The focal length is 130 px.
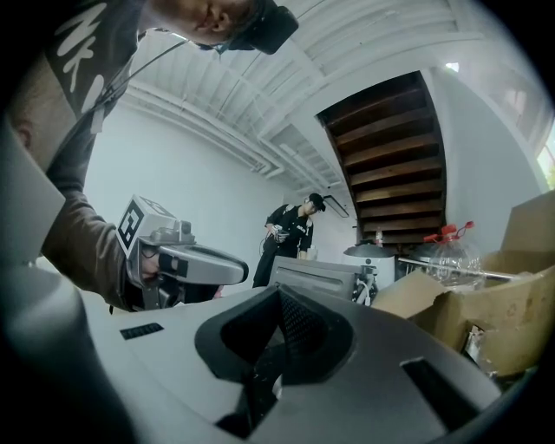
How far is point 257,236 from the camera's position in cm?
224.6

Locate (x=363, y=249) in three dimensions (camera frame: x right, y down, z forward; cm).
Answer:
(79.8, 26.2, 109.1)

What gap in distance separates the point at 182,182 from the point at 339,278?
2.06 metres

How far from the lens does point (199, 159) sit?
170.0 cm

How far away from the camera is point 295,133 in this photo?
1.70 meters

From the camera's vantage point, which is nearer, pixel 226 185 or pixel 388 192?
pixel 388 192

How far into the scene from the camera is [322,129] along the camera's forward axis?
1.36 metres

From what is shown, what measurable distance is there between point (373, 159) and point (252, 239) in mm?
2088

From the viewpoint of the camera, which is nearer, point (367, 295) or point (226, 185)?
point (367, 295)

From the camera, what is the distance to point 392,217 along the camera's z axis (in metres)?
1.59

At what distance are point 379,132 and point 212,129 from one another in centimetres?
211.0

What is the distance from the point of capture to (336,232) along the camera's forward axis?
12.120 ft

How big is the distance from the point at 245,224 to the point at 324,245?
2.18 metres

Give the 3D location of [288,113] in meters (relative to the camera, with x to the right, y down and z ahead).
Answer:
(0.108, -1.201, 1.212)

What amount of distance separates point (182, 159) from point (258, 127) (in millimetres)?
1227

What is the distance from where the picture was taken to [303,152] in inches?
80.32

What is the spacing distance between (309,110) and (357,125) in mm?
601

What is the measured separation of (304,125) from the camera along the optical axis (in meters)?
1.36

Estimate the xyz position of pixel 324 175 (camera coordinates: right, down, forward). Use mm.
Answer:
(938, -932, 2507)

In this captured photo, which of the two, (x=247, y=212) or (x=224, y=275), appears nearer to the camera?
(x=224, y=275)

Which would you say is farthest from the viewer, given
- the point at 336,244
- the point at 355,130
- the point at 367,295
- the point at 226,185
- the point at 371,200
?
the point at 336,244

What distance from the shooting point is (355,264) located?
108.4cm

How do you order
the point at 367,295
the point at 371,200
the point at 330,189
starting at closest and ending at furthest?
the point at 367,295 → the point at 371,200 → the point at 330,189
